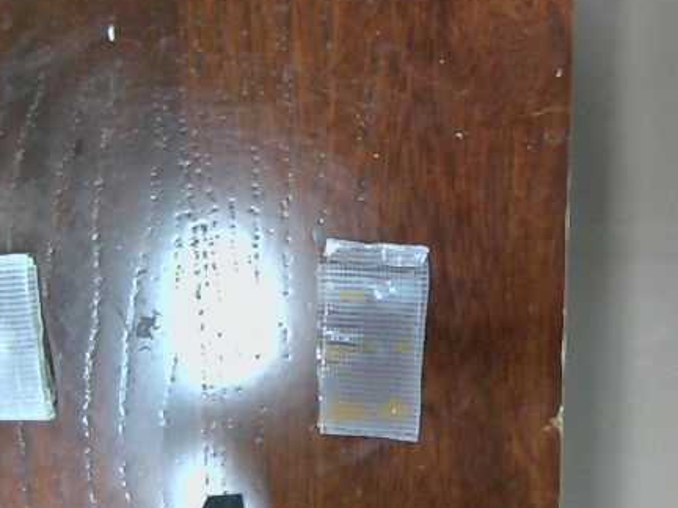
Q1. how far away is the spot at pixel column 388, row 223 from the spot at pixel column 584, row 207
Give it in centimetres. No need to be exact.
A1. roughly 23cm

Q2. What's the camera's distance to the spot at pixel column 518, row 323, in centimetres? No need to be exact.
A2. roughly 22cm

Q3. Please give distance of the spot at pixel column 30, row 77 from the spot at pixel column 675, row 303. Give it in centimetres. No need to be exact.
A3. roughly 35cm

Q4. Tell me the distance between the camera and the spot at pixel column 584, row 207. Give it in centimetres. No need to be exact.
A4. roughly 41cm

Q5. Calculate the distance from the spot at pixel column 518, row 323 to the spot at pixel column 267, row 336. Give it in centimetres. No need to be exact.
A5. roughly 8cm

